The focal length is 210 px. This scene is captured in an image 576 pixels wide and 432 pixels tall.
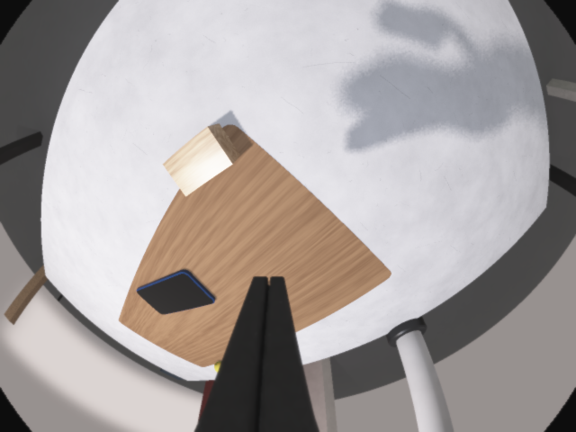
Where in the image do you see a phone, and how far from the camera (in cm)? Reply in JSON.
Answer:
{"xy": [175, 292], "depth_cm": 27.3}

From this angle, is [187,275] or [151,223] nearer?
[151,223]

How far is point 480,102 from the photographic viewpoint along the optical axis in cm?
14.1

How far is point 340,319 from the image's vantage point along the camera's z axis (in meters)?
0.313

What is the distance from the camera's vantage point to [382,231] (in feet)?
0.740

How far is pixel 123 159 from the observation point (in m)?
0.181

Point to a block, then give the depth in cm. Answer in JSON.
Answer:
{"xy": [202, 158], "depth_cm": 15.5}

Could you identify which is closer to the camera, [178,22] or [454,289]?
[178,22]

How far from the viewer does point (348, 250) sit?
0.238m

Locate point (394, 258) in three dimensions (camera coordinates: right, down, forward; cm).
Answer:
(14.1, 5.6, 24.6)

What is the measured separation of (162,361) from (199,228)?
25.07 inches

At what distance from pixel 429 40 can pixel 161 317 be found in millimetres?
584

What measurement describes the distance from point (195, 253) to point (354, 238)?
193 mm

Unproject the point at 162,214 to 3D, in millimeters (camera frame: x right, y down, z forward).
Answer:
(-149, -2, 216)

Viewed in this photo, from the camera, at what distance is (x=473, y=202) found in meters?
0.204

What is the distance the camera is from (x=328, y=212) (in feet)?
0.699

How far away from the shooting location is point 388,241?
0.763 ft

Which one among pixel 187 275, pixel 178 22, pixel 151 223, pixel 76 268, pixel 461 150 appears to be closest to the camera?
pixel 178 22
